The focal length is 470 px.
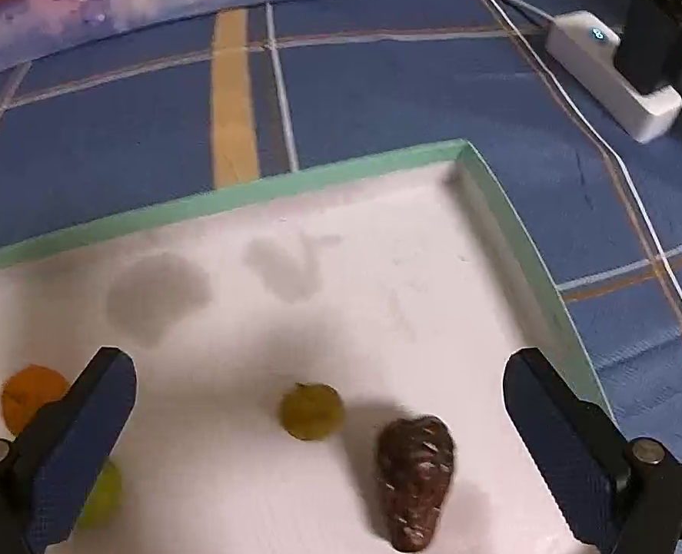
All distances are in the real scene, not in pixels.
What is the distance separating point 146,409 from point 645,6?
36.0 cm

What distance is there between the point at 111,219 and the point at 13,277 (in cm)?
7.6

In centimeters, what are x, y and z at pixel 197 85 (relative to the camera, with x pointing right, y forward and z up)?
(-9.9, 29.5, 13.1)

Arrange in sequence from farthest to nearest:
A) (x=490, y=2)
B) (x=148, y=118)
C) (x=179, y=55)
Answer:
1. (x=490, y=2)
2. (x=179, y=55)
3. (x=148, y=118)

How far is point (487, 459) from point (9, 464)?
17.8 cm

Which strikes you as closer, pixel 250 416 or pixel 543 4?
pixel 250 416

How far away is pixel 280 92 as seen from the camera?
11.26 inches

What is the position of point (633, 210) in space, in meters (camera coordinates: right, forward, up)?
(0.177, 0.243, 0.034)

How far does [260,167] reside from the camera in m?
0.26

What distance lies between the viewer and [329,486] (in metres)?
0.18

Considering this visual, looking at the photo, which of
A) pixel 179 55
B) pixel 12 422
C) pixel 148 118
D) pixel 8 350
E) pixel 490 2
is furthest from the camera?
pixel 490 2

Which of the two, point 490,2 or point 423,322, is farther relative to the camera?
point 490,2

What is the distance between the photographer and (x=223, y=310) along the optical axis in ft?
0.73

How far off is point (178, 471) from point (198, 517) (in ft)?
0.07

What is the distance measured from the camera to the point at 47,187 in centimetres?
25.9

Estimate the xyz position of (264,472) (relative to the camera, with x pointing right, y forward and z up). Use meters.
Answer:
(-0.031, 0.186, -0.084)

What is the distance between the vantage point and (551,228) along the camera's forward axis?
0.24m

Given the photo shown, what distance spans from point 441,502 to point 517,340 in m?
0.09

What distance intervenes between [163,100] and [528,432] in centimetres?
29.7

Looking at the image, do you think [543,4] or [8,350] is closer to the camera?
[8,350]

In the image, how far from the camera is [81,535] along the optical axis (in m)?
0.17

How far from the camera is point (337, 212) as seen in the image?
246 millimetres

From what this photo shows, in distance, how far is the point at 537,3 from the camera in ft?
1.16
